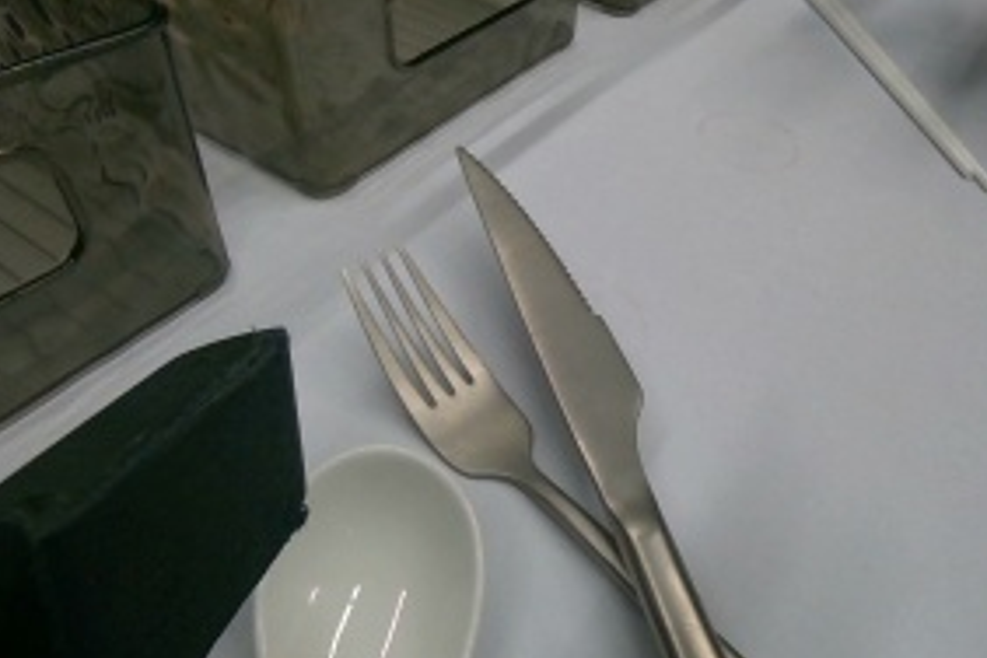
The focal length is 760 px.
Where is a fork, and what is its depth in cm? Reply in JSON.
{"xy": [463, 414], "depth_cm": 19.0}
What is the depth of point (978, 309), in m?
0.244
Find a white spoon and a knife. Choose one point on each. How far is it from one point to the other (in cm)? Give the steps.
White spoon: at (372, 586), depth ≈ 15.9 cm
Knife: at (600, 393), depth ≈ 18.3 cm
Difference in the image plane ≈ 6.1 cm
Depth difference = 18.3 - 15.9 = 2.4 cm
Total distance = sqrt(difference in the image plane^2 + depth difference^2) = sqrt(6.1^2 + 2.4^2) = 6.6 cm
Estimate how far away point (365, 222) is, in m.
0.238
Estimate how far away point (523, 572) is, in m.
0.166
